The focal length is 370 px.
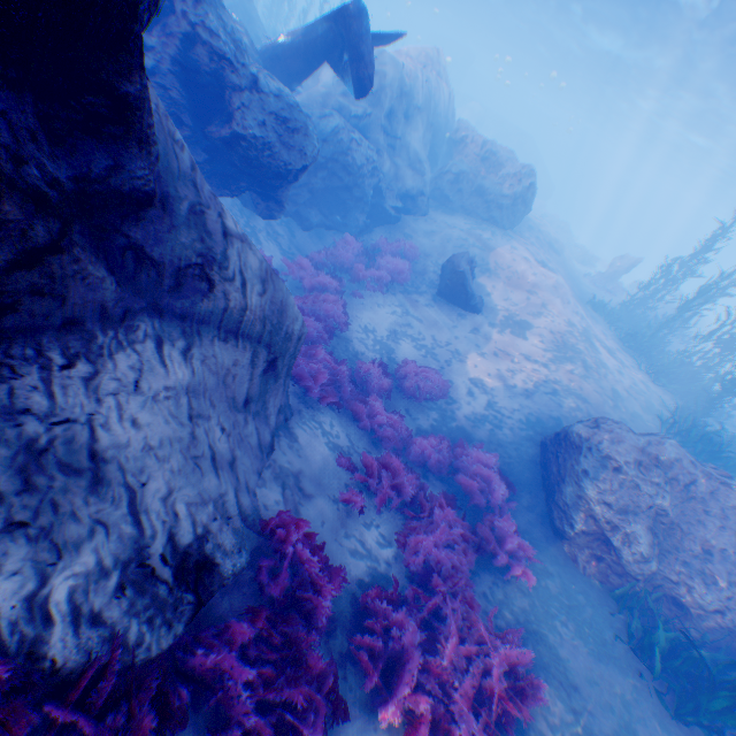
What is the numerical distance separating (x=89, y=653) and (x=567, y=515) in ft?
26.0

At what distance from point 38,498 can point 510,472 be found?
28.4 ft

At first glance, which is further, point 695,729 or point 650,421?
point 650,421

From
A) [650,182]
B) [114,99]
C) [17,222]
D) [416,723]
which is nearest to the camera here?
[17,222]

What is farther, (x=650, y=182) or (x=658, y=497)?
(x=650, y=182)

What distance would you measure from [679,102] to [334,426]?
40339mm

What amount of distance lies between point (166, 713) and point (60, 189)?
12.3ft

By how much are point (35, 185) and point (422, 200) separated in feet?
52.0

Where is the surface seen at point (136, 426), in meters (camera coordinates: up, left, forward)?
(-0.51, 2.03, 3.23)

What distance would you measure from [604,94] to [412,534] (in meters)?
52.0

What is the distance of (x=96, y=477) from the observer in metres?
2.85

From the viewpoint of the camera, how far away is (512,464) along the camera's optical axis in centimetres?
909

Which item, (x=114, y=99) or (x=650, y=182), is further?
(x=650, y=182)

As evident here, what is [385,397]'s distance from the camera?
9719mm

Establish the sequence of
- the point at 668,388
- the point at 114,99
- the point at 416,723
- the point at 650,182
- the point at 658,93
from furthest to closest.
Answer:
the point at 650,182 → the point at 658,93 → the point at 668,388 → the point at 416,723 → the point at 114,99

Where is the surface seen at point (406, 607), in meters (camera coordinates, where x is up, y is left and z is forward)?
(-3.15, -0.51, 4.83)

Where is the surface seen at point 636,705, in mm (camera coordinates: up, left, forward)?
(-5242, -4170, 5715)

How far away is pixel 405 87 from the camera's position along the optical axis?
14.8 metres

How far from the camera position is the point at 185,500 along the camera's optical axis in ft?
11.3

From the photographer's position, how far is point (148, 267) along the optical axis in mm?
3500

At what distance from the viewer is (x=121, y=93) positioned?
2449 mm

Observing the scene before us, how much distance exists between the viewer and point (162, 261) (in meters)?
3.56

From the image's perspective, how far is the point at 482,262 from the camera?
49.4ft
